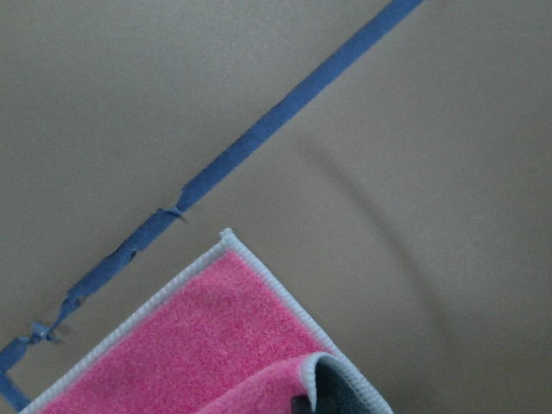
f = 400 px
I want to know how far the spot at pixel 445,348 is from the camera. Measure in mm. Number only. 199
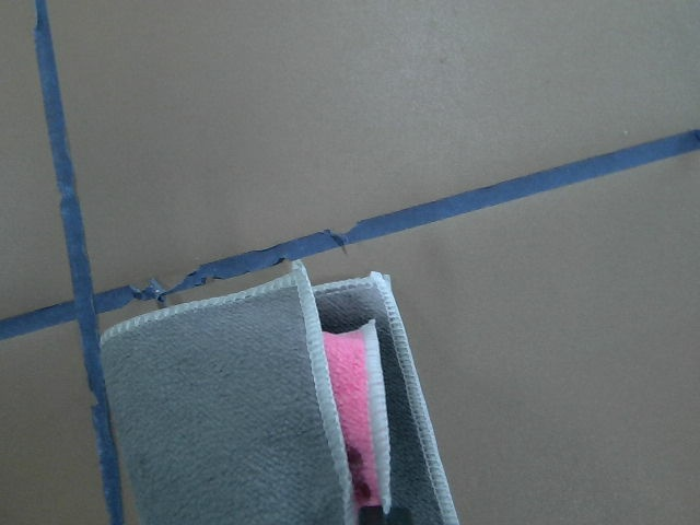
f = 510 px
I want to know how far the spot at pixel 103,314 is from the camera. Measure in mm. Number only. 244
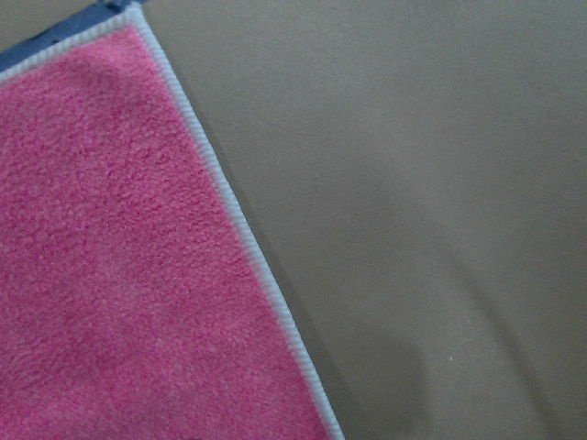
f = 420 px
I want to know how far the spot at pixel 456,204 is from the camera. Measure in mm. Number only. 169
